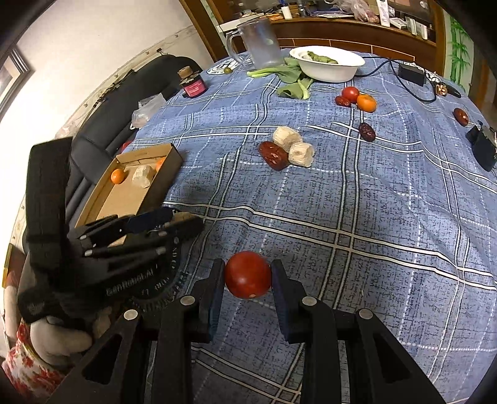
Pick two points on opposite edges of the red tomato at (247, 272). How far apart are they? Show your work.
True size: about 3.1 cm
Edges: (247, 250), (247, 299)
Size in pixels = 299 - 250 = 49 px
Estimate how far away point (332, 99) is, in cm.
25.6
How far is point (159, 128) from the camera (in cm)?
38.2
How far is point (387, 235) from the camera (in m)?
0.146
